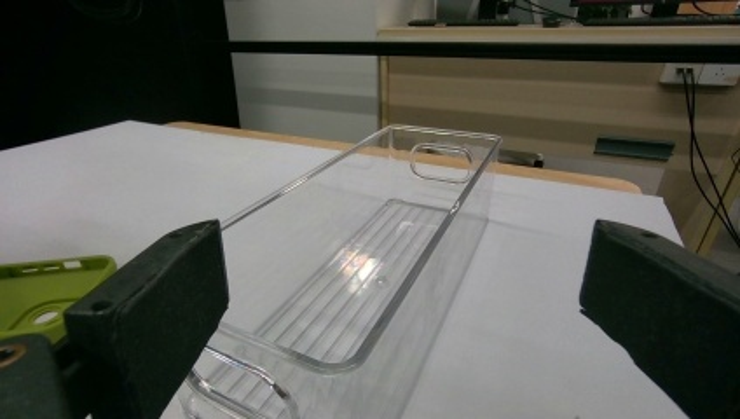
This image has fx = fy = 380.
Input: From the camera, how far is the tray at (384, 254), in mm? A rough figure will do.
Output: 285
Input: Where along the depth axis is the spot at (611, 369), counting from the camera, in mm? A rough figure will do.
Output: 187
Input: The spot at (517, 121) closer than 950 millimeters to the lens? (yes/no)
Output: No
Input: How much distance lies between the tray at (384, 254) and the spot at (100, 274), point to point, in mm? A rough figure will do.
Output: 199
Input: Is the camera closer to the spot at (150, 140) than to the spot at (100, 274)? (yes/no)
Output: No
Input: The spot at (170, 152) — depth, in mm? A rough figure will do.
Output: 519
